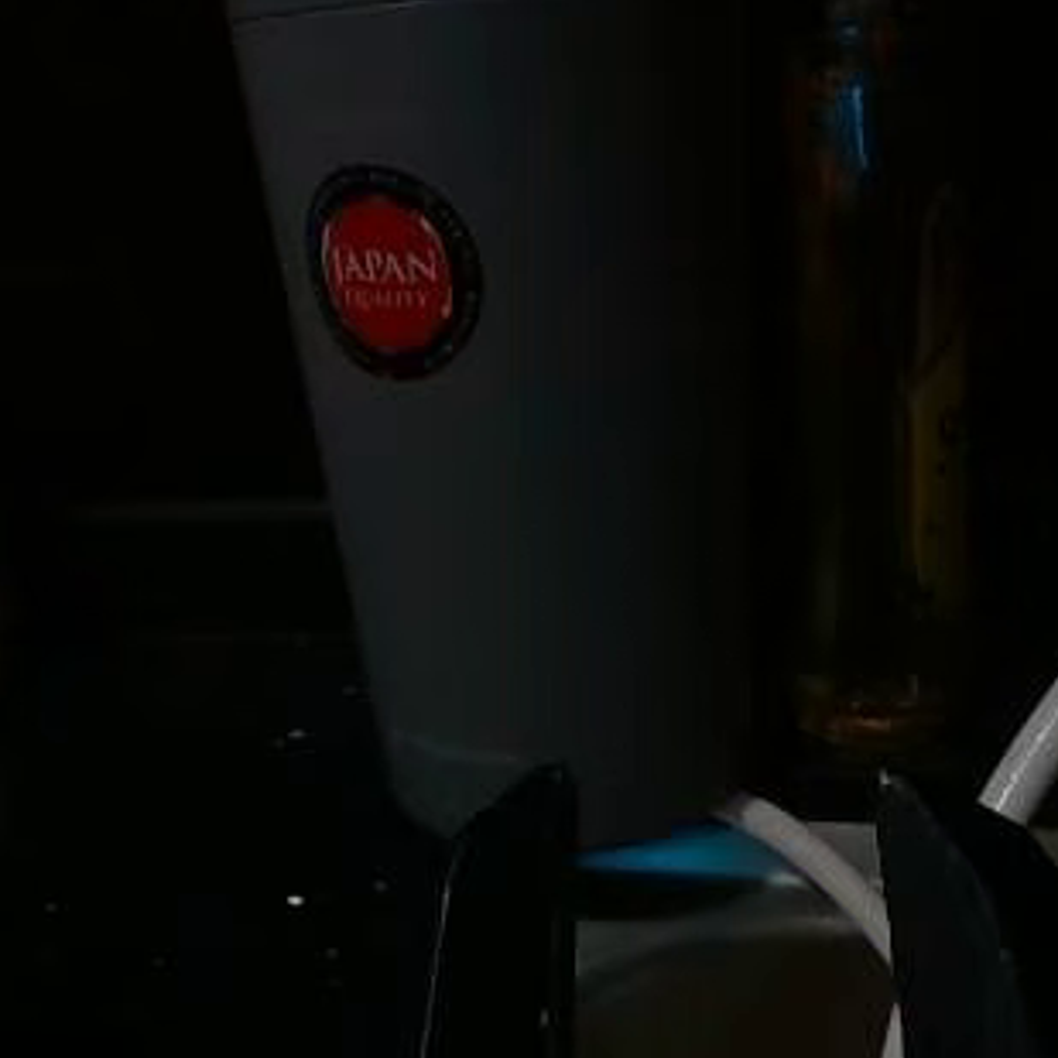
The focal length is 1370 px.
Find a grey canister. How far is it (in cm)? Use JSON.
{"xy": [491, 80], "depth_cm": 29.6}
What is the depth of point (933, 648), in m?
0.40
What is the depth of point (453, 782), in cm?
37.1
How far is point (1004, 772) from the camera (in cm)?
27.5
